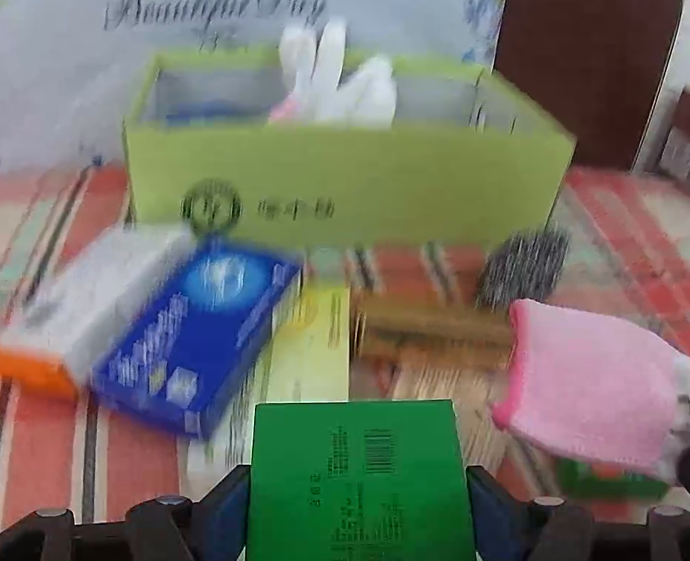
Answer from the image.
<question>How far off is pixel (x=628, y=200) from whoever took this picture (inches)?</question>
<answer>roughly 18.7 inches</answer>
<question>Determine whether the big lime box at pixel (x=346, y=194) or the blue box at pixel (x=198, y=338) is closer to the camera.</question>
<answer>the blue box</answer>
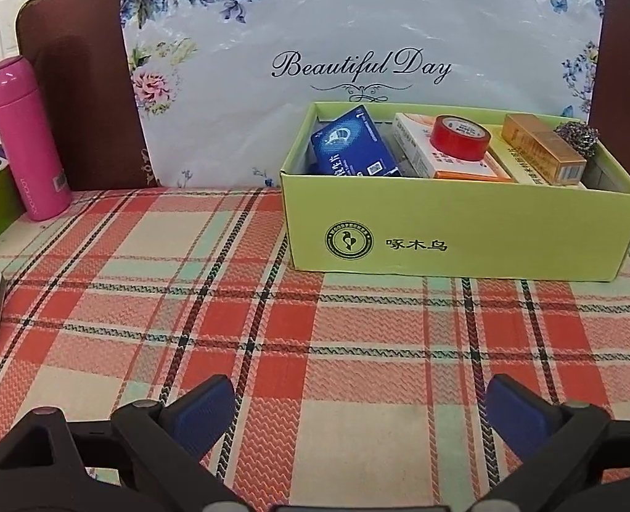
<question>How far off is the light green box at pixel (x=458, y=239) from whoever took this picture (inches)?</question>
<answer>roughly 12.9 inches</answer>
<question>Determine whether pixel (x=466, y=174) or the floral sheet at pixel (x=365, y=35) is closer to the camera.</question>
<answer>pixel (x=466, y=174)</answer>
